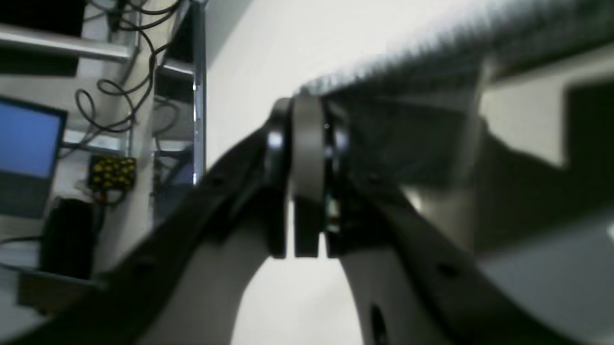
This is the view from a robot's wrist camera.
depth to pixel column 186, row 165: 52.7 cm.
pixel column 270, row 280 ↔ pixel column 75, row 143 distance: 89.1 cm.
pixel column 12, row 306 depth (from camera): 141.6 cm.
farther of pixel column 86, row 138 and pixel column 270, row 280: Pixel column 86, row 138.
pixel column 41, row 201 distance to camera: 109.2 cm.
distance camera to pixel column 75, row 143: 98.6 cm.
